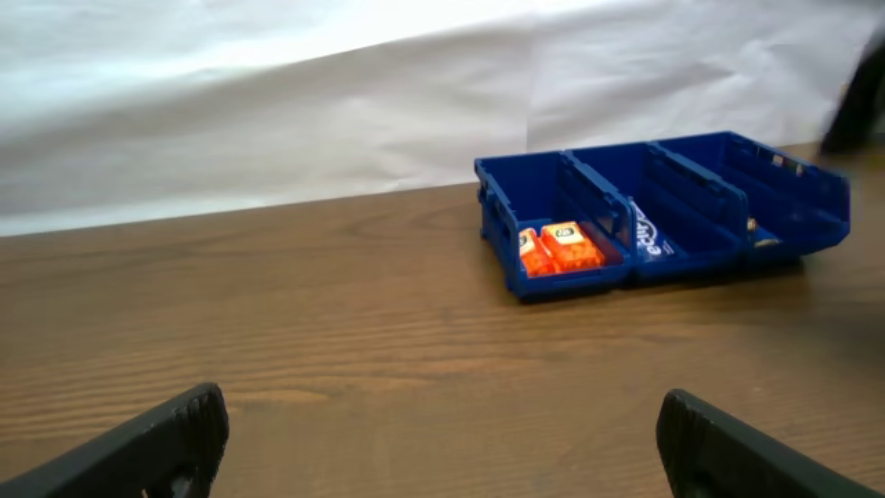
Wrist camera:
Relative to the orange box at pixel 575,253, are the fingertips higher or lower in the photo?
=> The fingertips are lower in the photo.
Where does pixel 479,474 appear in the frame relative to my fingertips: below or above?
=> In the frame, pixel 479,474 is below the fingertips.
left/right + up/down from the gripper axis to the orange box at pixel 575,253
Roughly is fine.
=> Go 11 centimeters to the right and 11 centimeters down.
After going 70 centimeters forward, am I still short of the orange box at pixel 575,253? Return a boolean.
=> false
